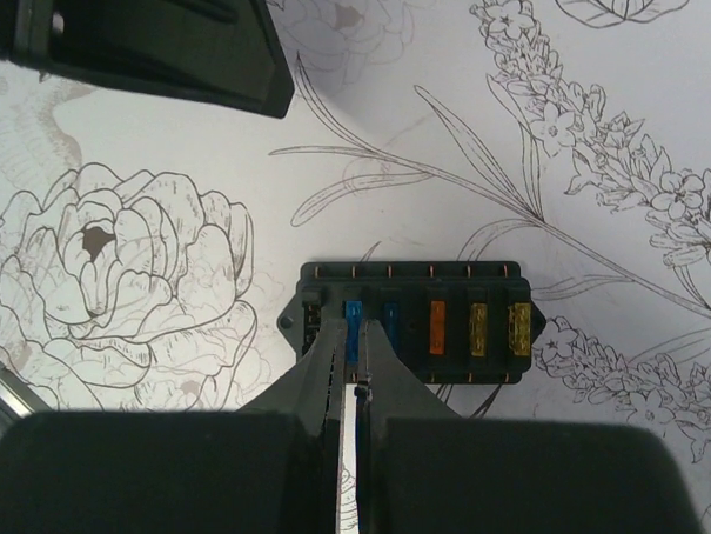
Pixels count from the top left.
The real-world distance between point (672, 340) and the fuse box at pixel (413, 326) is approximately 4.7 inches.
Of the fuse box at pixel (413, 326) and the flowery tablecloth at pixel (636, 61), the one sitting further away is the flowery tablecloth.
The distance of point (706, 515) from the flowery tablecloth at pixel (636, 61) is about 7.9 inches.
